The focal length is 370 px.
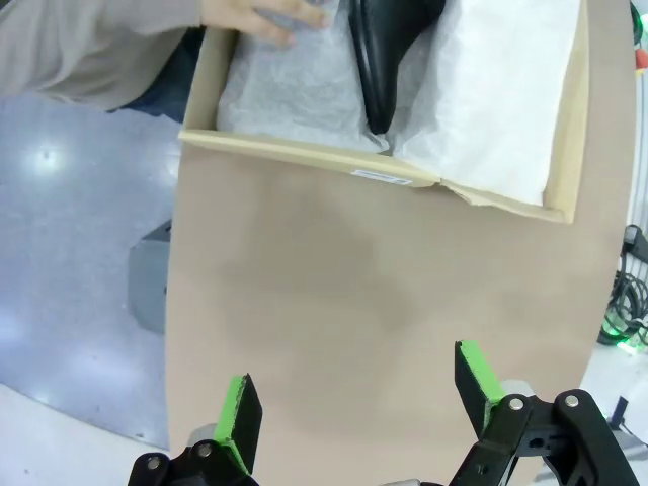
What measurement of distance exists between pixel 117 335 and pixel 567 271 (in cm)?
158.9

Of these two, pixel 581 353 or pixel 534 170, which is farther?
pixel 581 353

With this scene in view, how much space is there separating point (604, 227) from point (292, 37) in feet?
1.525

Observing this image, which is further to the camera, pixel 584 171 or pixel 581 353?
pixel 581 353

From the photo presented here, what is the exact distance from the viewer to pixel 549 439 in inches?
3.23

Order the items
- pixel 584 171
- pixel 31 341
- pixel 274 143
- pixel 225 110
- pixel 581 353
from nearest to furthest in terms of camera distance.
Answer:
1. pixel 274 143
2. pixel 225 110
3. pixel 584 171
4. pixel 581 353
5. pixel 31 341

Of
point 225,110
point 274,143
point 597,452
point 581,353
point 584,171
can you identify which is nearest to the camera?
point 597,452

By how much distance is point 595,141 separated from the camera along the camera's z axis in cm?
39.1

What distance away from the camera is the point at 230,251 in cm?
41.0

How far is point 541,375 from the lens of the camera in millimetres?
446

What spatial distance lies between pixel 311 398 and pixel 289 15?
0.426 m

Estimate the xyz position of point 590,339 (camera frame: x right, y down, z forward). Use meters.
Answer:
(0.395, 0.135, 0.439)

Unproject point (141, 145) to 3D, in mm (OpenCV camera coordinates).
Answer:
(-708, -397, 1247)

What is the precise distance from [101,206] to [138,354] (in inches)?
25.36

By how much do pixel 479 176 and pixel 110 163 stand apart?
1.395 m

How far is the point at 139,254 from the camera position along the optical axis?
2.921 ft

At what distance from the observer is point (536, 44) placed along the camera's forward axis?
0.319m

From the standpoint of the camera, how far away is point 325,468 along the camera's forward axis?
466 millimetres

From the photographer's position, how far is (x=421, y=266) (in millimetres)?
416

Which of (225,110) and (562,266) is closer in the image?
(225,110)

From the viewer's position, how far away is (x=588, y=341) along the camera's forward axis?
439 mm

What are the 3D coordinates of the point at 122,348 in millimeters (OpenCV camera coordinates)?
(-890, 433, 1391)

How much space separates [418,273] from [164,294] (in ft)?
2.405
